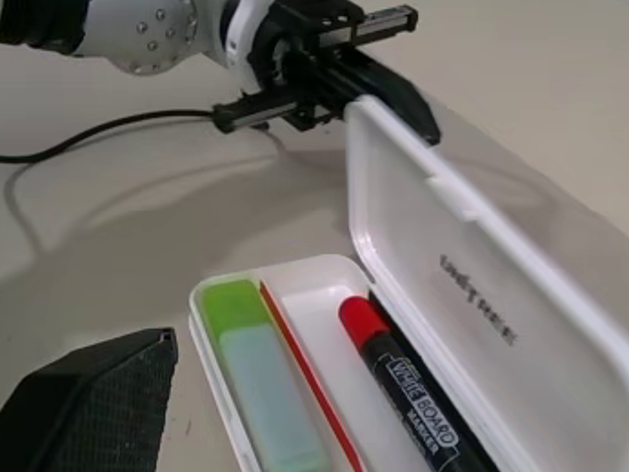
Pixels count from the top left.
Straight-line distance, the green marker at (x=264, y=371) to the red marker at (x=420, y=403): 73 mm.
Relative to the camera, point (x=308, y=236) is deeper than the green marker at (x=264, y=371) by 98 mm.
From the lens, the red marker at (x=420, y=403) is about 285 mm away.
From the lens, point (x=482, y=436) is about 277 mm away.
